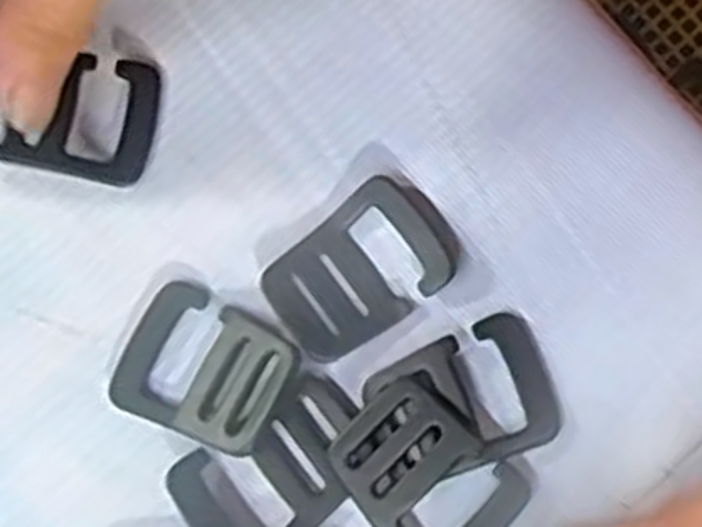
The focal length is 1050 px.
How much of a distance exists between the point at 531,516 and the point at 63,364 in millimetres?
121

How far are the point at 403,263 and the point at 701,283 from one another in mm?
75

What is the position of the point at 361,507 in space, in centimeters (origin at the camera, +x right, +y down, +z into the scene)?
(0.4, 5.6, 25.1)

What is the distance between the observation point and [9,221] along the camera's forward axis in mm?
292

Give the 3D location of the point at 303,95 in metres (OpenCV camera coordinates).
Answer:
(-0.011, -0.045, 0.281)

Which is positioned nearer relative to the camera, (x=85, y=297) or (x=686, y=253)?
(x=686, y=253)

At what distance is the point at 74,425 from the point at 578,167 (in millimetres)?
138

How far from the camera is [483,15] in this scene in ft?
0.899

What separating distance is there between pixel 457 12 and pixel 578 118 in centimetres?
4.4

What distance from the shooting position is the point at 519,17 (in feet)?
0.892

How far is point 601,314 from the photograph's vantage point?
0.253 m

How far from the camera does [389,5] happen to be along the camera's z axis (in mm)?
281

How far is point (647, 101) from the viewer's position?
0.850 feet

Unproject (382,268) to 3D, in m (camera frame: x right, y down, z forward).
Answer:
(0.009, 0.001, 0.268)

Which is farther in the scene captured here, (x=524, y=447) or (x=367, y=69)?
(x=367, y=69)

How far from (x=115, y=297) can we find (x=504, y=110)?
0.108 meters

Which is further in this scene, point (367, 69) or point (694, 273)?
point (367, 69)

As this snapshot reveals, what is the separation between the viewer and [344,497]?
257 mm

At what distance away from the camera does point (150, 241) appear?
0.282 metres

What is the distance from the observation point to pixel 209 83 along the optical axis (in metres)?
0.288

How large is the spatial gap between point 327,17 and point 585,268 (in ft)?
0.318
